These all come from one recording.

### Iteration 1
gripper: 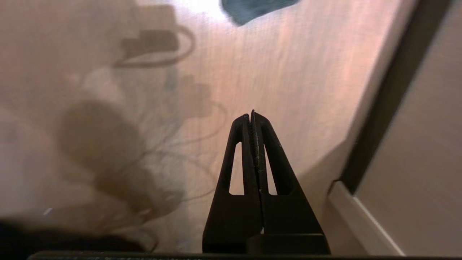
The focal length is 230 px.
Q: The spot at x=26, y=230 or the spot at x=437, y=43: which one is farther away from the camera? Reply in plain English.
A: Of the spot at x=26, y=230 and the spot at x=437, y=43, the camera is farther from the spot at x=26, y=230.
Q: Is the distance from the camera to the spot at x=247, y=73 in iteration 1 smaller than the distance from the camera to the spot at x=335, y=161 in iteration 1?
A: Yes

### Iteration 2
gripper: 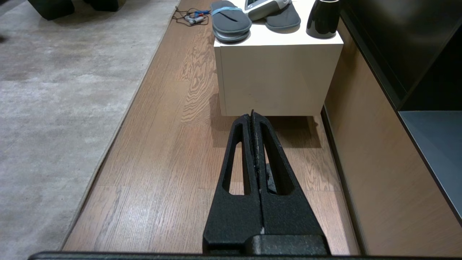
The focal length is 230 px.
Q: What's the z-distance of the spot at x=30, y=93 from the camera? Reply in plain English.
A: From the look of it, the spot at x=30, y=93 is 122.1 centimeters from the camera.
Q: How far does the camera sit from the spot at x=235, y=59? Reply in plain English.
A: The spot at x=235, y=59 appears at a camera distance of 71.7 centimeters.
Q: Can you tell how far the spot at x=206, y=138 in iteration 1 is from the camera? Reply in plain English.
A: The spot at x=206, y=138 in iteration 1 appears at a camera distance of 41.3 centimeters.
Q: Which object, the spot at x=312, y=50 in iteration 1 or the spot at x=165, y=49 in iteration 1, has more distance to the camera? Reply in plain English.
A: As for the spot at x=312, y=50 in iteration 1 and the spot at x=165, y=49 in iteration 1, the farther away is the spot at x=312, y=50 in iteration 1.
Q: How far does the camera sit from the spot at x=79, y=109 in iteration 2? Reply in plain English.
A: Measured from the camera, the spot at x=79, y=109 in iteration 2 is 111.9 centimeters away.
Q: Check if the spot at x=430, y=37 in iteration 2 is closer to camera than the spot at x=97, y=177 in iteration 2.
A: Yes
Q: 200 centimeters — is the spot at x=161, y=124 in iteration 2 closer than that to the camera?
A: Yes
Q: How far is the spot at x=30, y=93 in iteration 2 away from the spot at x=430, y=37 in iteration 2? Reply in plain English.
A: A straight line from the spot at x=30, y=93 in iteration 2 to the spot at x=430, y=37 in iteration 2 would be 164.1 centimeters long.
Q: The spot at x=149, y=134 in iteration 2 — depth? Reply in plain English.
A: Relative to the camera, the spot at x=149, y=134 in iteration 2 sits at a depth of 100.2 centimeters.
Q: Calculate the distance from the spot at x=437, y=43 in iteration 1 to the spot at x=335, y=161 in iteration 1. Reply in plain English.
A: The spot at x=437, y=43 in iteration 1 and the spot at x=335, y=161 in iteration 1 sit about 28.2 centimeters from each other.
